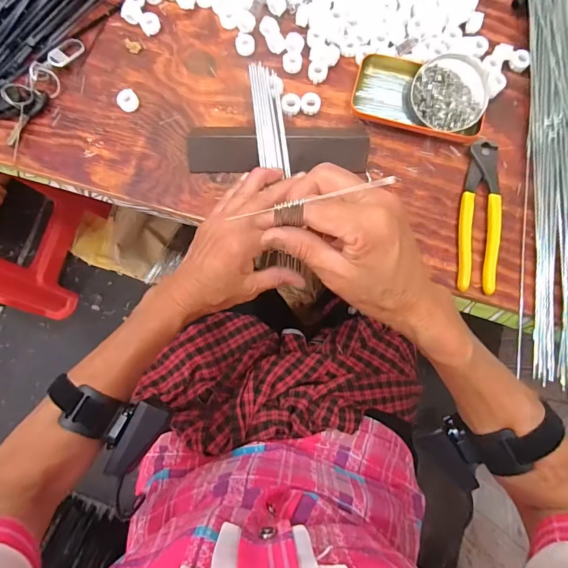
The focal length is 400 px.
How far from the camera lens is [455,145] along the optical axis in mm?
446

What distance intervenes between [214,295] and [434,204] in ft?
0.848

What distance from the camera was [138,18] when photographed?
0.458 metres

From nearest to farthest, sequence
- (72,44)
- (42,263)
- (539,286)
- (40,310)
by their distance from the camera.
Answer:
(539,286)
(72,44)
(42,263)
(40,310)

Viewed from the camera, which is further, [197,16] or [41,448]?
[197,16]

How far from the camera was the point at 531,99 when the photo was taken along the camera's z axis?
448mm

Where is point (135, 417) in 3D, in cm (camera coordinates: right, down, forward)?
(-13.5, 12.1, 35.9)

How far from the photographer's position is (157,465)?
0.537m

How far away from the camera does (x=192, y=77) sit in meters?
0.459

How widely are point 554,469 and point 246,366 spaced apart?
37.2 cm

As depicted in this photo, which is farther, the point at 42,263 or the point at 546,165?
the point at 42,263

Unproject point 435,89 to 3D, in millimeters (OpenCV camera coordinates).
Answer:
(165, -213, 432)

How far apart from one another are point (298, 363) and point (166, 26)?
1.502 ft

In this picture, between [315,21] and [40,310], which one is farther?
[40,310]

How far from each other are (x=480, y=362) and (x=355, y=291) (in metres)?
0.106

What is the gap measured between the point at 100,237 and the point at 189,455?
853 millimetres

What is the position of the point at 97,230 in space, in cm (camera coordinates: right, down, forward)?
(-54.8, -15.8, 116.4)

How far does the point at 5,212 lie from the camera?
47.58 inches

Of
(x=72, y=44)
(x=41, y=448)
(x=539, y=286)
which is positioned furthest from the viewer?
(x=72, y=44)

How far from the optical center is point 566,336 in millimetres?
411

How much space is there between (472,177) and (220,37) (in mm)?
335

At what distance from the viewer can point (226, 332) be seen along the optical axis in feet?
1.919

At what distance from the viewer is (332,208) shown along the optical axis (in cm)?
26.6
